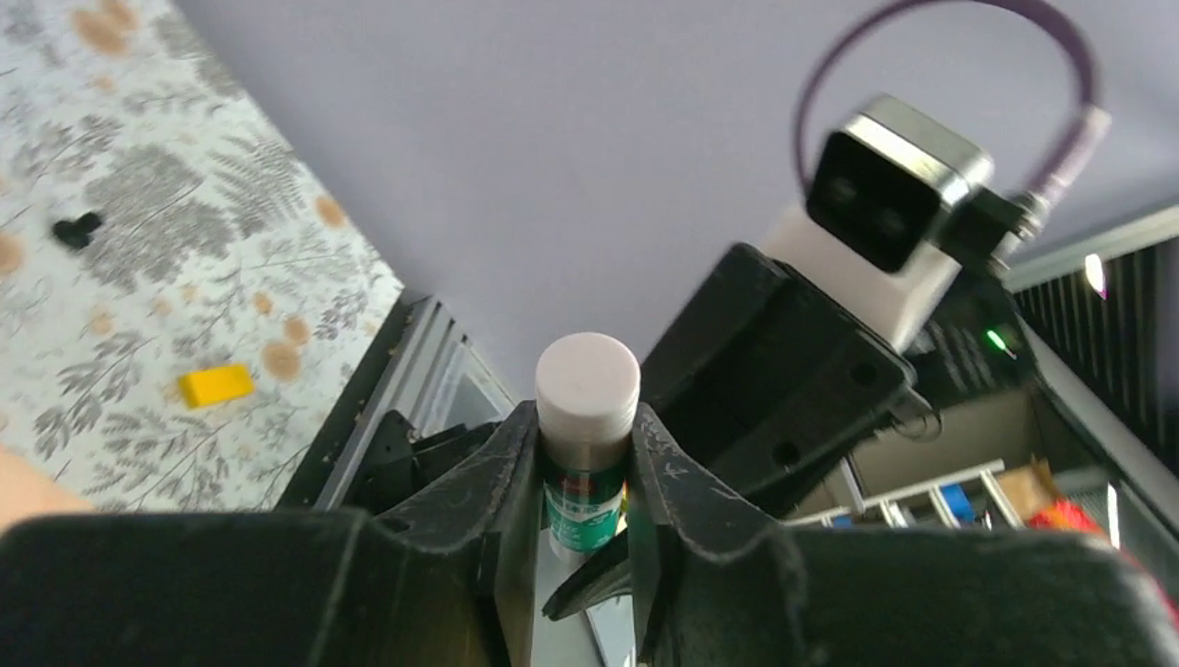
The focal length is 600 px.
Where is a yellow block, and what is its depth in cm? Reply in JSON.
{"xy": [214, 385], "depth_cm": 44.7}
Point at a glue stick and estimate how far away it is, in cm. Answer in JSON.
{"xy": [587, 367], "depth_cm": 11.5}
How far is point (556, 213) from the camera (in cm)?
73.1
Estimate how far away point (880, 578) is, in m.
0.03
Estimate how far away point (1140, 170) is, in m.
0.68
